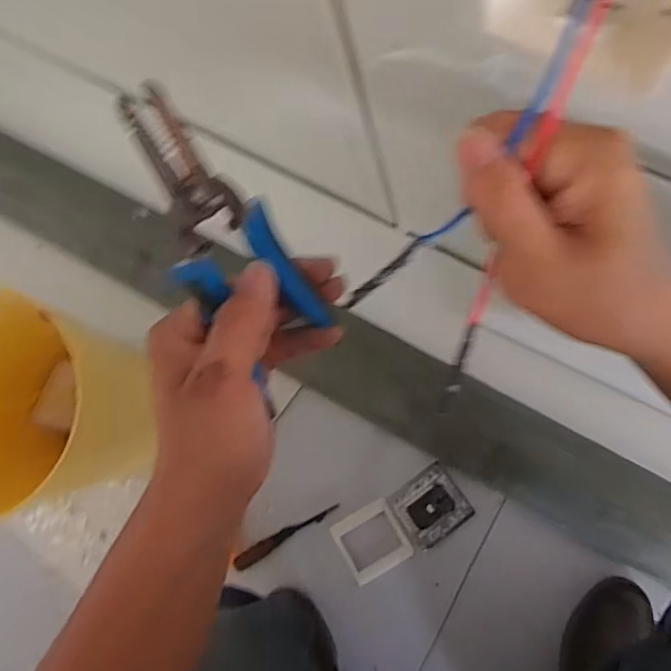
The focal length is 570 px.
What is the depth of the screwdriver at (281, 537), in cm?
76.0
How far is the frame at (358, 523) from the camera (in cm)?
75.5
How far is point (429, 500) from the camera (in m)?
0.743
